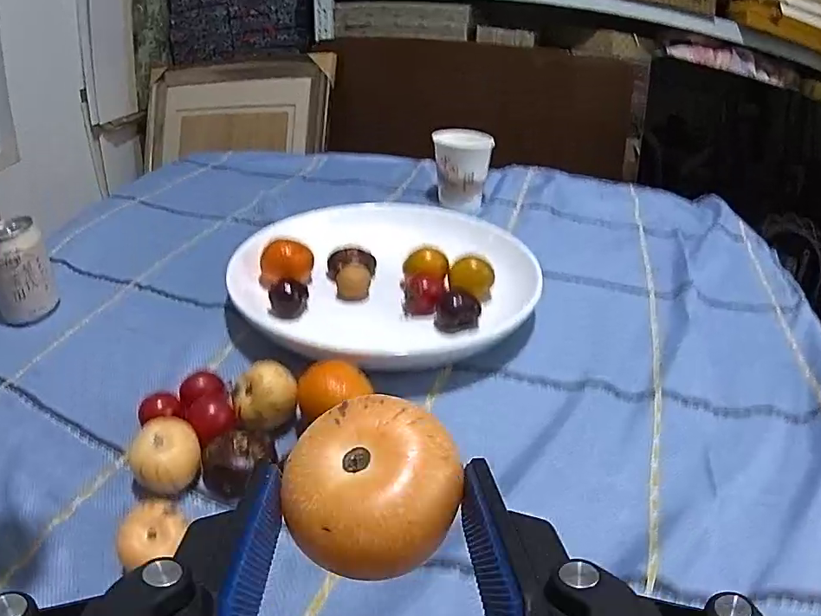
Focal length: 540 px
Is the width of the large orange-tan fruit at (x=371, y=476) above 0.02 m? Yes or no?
yes
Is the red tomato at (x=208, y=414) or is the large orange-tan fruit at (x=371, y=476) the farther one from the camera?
The red tomato sits farther back.
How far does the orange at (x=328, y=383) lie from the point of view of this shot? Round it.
Approximately 30 cm.
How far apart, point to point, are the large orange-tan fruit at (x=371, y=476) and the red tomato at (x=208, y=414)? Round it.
I'd say 22 cm.
